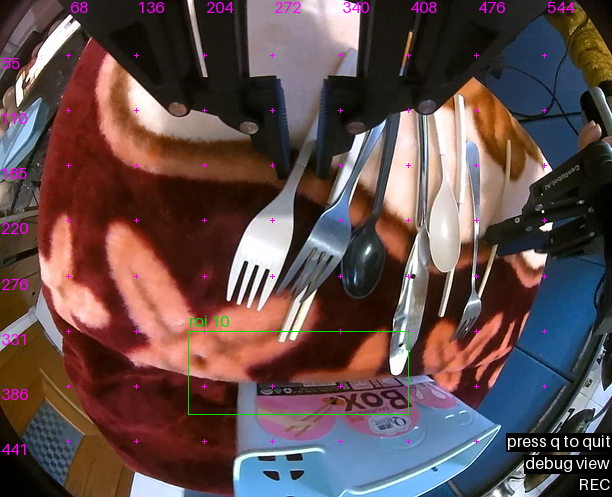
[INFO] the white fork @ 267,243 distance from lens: 0.121m
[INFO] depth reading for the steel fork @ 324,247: 0.119m
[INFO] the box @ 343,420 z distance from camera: 0.112m
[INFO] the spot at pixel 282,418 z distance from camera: 0.109m
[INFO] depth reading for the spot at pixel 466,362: 0.185m
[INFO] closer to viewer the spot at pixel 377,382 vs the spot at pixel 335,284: the spot at pixel 335,284
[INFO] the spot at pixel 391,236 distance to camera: 0.141m
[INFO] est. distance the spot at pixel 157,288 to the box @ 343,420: 0.141m
